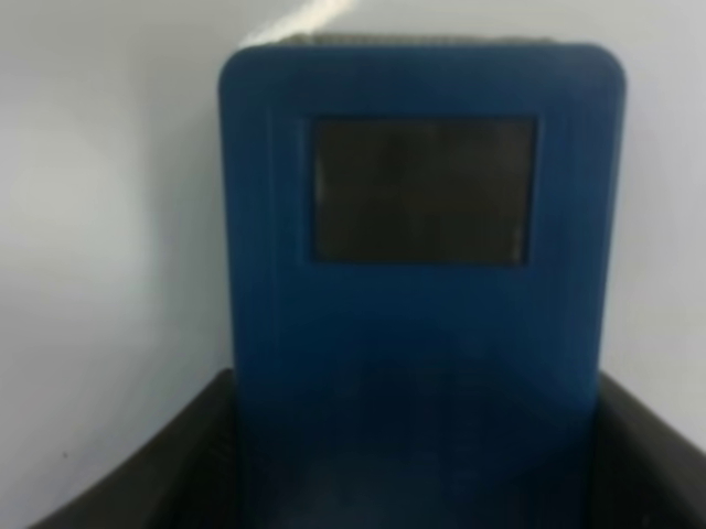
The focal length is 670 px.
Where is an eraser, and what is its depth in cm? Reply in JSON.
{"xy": [419, 277], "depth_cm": 10.5}
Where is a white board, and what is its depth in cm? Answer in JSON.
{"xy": [100, 220], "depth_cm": 15.7}
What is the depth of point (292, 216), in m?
0.105
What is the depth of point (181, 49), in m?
0.151
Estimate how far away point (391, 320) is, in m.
0.106
